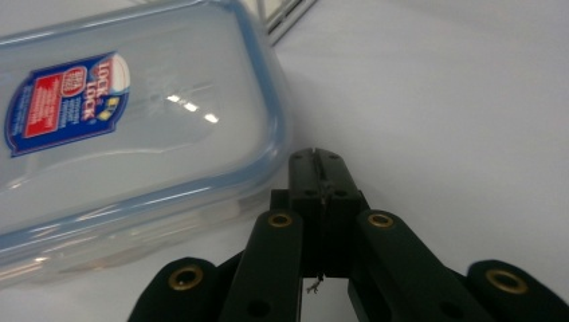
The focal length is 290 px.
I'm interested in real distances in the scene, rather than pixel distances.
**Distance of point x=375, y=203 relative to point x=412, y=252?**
Roughly 2.5 inches.

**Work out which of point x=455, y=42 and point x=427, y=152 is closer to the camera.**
Point x=427, y=152.

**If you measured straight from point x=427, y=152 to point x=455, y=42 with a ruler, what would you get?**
Roughly 3.0 inches.

